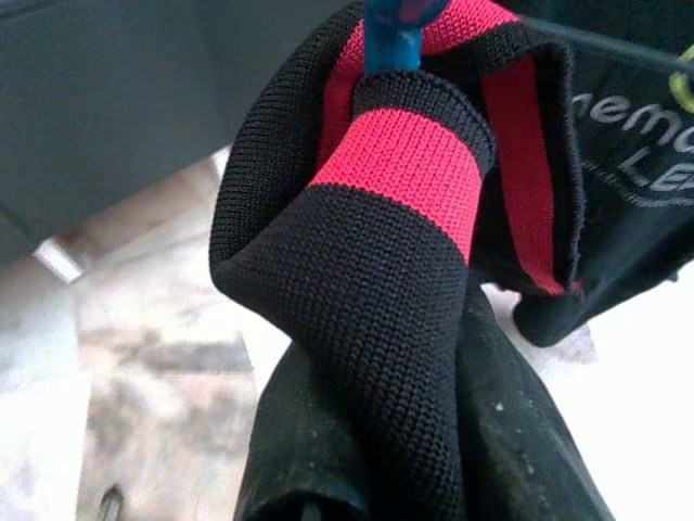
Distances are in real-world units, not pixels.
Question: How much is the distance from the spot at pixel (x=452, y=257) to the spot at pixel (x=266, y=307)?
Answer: 2.7 centimeters.

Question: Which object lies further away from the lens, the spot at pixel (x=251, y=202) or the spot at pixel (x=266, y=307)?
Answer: The spot at pixel (x=251, y=202).

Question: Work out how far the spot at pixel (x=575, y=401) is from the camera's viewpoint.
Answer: 76.9 centimeters.

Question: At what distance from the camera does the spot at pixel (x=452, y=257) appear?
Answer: 6.1 centimeters.

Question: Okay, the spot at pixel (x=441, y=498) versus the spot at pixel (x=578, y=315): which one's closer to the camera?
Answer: The spot at pixel (x=441, y=498).

